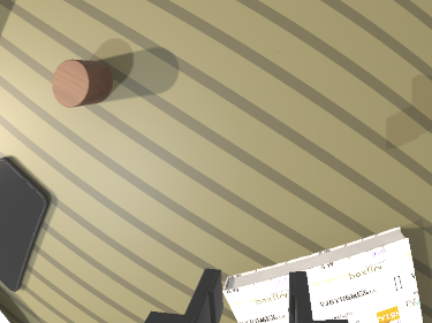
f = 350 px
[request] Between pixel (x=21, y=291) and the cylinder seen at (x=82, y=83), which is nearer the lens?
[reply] cylinder seen at (x=82, y=83)
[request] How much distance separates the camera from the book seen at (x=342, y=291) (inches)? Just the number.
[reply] 10.1
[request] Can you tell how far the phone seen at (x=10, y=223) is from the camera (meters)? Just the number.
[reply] 0.329
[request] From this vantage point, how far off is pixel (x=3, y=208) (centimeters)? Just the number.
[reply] 32.6
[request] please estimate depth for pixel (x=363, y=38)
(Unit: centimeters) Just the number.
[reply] 23.2
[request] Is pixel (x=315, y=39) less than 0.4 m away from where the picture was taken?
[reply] Yes
